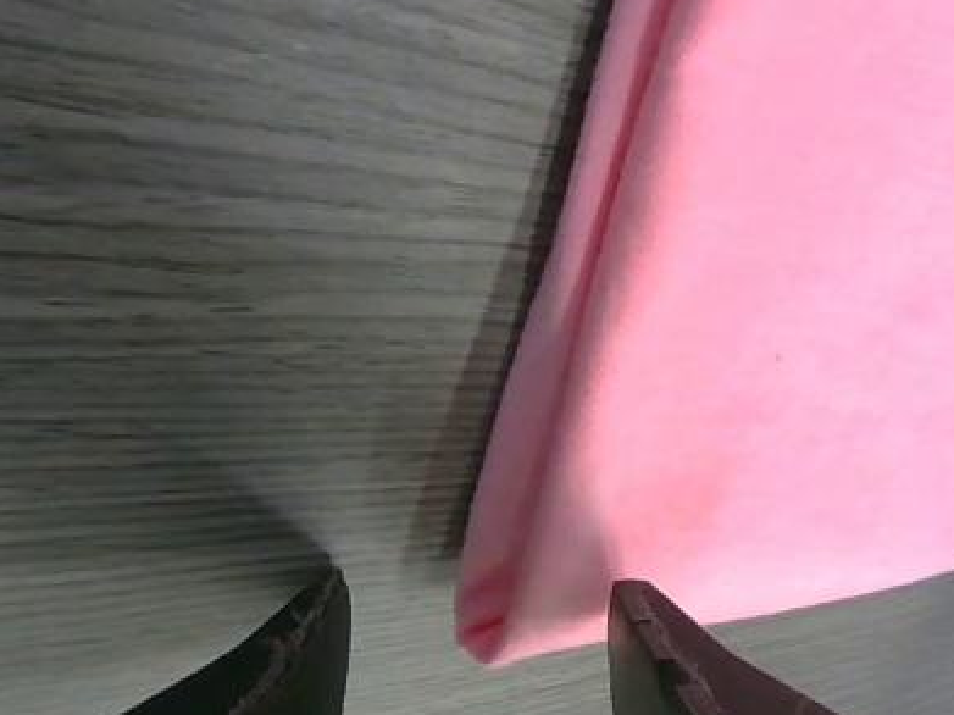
tcp to the pink cloth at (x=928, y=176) along the approach axis, how far
Roughly is fine.
approx. 5 centimetres
How far left or right should I steer the arm to line up with the pink cloth? Roughly is fine.
right by 7 centimetres
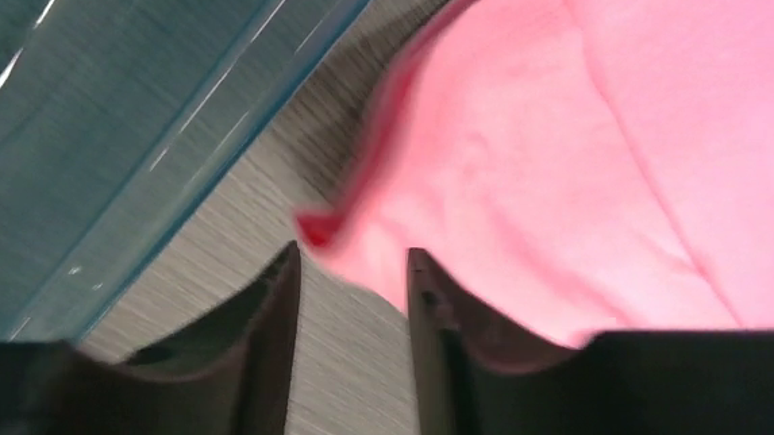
tcp to the pink cloth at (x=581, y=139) along the approach axis, how far
Roughly is fine.
approx. 7 centimetres
How far left or right should I steer the arm to line up with the translucent blue bin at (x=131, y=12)? Roughly is fine.
left by 7 centimetres
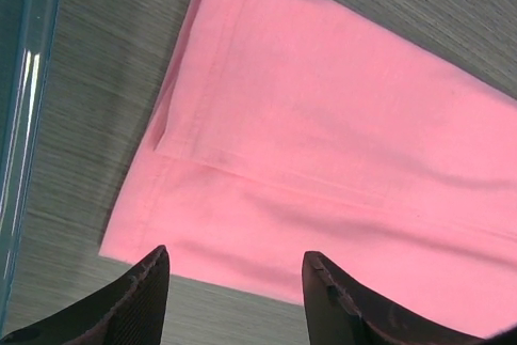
tcp to the pink cloth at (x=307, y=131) along the approach axis, how far
Roughly is fine.
approx. 13 centimetres
How far left or right should I steer the arm to line up with the pink cloth? Roughly is fine.
right by 4 centimetres
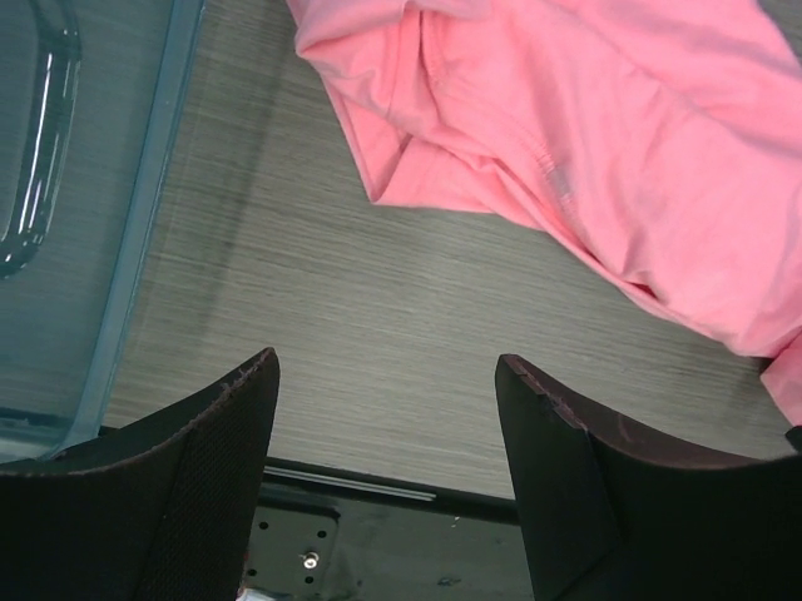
tcp to the pink cloth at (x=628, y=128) along the approach axis, how far
Roughly is fine.
approx. 16 centimetres
How far left or right should I steer the arm to line up with the translucent blue bin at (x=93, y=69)? Roughly is fine.
left by 16 centimetres
